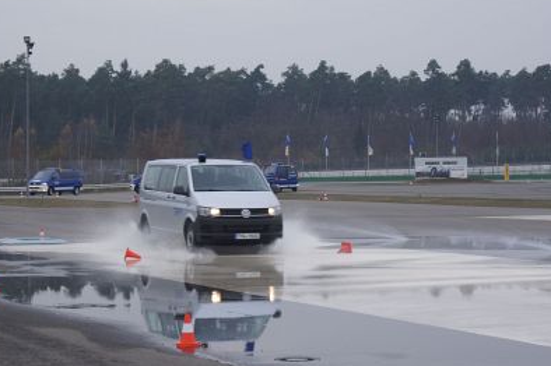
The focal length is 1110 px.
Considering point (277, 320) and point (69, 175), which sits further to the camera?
point (69, 175)

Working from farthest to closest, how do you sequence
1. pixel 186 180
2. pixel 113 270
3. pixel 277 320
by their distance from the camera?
pixel 186 180, pixel 113 270, pixel 277 320

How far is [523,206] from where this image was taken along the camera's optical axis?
4277 cm

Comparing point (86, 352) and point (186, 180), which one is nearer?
point (86, 352)

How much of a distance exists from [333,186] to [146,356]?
6963 cm

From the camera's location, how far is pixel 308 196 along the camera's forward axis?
56768 mm

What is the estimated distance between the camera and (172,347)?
11.1 m

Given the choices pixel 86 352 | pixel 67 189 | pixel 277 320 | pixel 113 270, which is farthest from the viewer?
pixel 67 189

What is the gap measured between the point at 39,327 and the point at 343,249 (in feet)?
34.7

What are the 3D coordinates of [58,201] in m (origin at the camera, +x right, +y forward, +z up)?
(-10.30, 52.39, -0.90)

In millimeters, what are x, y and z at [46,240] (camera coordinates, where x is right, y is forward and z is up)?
(-5465, 26457, -1388)

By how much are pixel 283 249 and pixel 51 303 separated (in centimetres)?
950

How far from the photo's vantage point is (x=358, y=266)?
19.6 meters

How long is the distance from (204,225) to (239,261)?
1198mm

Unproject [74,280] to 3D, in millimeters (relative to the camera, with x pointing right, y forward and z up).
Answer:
(-3204, 17707, -1552)

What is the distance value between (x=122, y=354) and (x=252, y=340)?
59.3 inches

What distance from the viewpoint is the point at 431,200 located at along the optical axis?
47.9 meters

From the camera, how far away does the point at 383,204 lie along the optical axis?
4605cm

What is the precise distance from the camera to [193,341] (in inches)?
431

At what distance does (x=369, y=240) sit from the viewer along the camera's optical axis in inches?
1010

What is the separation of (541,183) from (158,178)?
57.9 meters

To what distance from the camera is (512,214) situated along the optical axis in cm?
3686

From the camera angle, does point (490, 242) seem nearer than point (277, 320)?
No
